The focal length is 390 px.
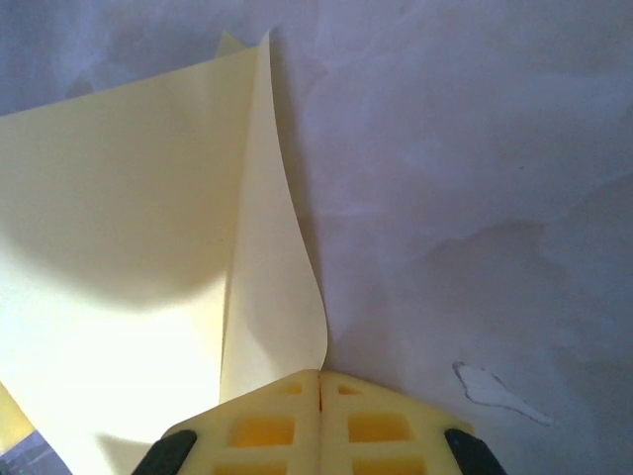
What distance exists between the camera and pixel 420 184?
70mm

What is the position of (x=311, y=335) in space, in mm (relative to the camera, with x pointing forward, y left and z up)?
(91, 1, -22)

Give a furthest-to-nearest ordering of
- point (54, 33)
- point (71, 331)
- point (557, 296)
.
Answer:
point (54, 33), point (71, 331), point (557, 296)

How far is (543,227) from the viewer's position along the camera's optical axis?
0.06 m

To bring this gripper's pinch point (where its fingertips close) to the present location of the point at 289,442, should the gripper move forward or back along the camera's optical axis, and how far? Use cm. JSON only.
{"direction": "back", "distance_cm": 2.3}

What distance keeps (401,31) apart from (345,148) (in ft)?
0.07

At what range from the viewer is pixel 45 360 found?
0.11 meters

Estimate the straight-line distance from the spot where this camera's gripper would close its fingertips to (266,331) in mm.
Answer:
19

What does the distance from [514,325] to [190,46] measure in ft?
0.33

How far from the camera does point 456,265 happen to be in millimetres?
69

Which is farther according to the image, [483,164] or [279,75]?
[279,75]

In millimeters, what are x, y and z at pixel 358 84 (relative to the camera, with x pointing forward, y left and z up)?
(74, -8, 30)

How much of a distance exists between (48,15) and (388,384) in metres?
0.17

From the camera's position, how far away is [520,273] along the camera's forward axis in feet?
0.21

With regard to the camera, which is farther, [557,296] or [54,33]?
[54,33]

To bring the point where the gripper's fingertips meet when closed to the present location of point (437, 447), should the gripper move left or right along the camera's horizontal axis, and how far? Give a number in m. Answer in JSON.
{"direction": "right", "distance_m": 0.018}

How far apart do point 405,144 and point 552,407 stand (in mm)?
51

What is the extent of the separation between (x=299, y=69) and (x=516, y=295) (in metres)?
0.06

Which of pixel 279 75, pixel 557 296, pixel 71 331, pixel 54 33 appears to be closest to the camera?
pixel 557 296

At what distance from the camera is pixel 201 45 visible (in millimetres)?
98

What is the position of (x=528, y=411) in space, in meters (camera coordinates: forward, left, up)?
(0.066, -0.036, -0.029)

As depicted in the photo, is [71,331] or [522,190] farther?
[71,331]

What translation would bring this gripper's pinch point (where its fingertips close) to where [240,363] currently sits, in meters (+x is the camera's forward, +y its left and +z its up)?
(0.012, 0.021, 0.002)

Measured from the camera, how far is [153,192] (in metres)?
0.09

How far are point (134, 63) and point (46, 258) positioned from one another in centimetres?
6.3

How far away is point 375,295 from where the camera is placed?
0.08 m

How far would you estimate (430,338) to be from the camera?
7.4 cm
